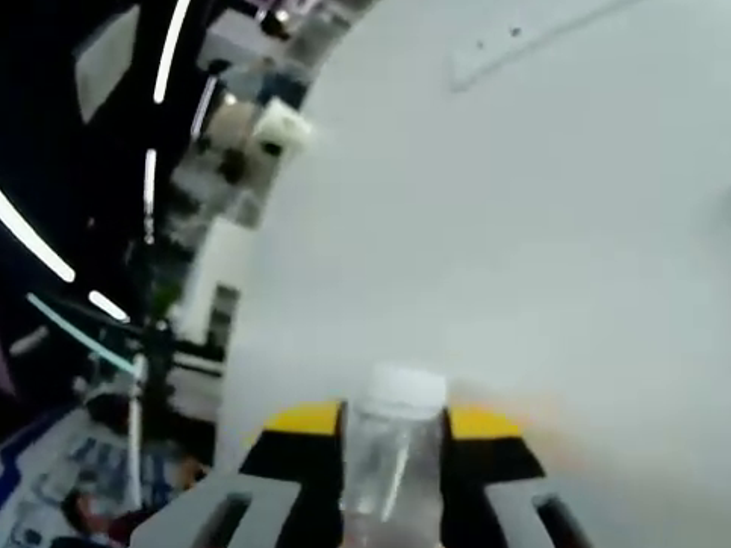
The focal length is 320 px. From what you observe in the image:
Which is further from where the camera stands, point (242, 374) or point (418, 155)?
point (242, 374)

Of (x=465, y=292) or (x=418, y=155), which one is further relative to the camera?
(x=418, y=155)

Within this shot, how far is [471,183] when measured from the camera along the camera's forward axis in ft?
0.524

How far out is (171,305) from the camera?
276.1 cm

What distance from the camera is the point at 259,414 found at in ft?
0.998

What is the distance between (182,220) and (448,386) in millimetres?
5212

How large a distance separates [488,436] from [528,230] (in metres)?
0.085

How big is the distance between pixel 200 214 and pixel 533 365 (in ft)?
17.199

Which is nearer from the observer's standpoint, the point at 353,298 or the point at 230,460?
the point at 353,298

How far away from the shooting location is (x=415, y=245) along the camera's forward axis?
0.183 metres

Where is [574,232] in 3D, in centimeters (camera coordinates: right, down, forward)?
(8.0, -1.6, 10.4)

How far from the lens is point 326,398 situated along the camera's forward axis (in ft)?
0.687

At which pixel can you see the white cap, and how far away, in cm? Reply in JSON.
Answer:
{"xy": [407, 386], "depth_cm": 10.8}

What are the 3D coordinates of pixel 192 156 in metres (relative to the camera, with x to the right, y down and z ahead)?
(-2.781, -1.824, 4.344)

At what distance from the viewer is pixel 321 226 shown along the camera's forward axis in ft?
1.017

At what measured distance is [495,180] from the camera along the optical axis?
14.6cm

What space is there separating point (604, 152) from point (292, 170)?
1.540ft

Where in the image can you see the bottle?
(391, 476)

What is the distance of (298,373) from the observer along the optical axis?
0.254 meters
